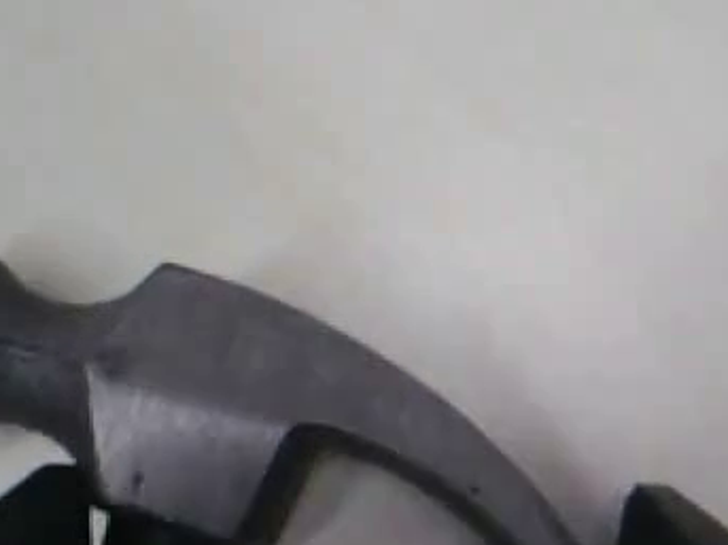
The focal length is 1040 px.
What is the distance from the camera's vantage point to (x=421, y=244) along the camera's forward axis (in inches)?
5.50

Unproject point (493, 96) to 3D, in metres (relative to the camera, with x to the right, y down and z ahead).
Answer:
(0.018, -0.024, 0.143)

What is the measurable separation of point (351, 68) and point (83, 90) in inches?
1.52

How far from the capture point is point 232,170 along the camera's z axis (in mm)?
144

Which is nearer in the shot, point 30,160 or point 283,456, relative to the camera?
point 283,456

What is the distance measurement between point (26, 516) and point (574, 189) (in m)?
0.080

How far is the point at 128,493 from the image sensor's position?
0.340 ft

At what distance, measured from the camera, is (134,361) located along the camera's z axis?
0.106m

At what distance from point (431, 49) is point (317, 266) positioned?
0.034 m

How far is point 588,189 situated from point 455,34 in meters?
0.028

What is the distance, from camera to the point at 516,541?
0.114m

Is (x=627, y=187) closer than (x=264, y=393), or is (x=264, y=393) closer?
(x=264, y=393)

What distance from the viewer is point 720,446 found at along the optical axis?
0.131m

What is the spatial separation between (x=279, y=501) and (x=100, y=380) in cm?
2.2

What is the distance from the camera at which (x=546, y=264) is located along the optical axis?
0.138 meters

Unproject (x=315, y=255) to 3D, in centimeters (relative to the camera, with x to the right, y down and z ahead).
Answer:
(-0.7, -0.2, 14.1)

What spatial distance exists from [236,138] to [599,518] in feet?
0.228

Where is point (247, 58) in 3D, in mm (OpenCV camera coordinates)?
(-16, -30, 148)

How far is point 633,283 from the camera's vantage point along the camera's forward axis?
136 mm

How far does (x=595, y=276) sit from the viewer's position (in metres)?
0.137
